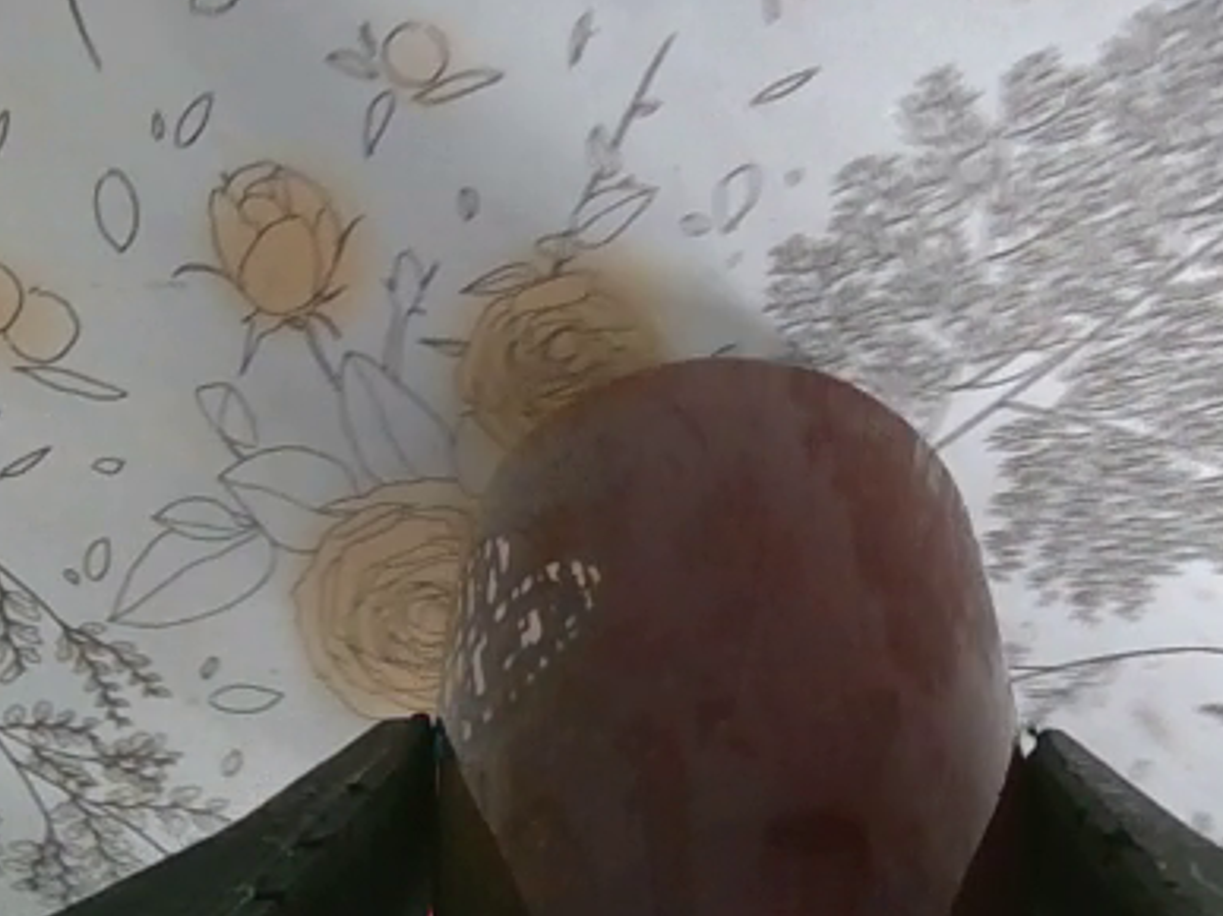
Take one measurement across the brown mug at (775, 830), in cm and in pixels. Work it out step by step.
Real span ≈ 5.1 cm
Edge pixels: (439, 849), (1017, 817)
Span in pixels = √((1017 − 439)² + (849 − 817)²) = 579 px
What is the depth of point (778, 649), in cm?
11.6
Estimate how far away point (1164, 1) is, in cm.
17.7
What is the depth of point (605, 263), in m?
0.18
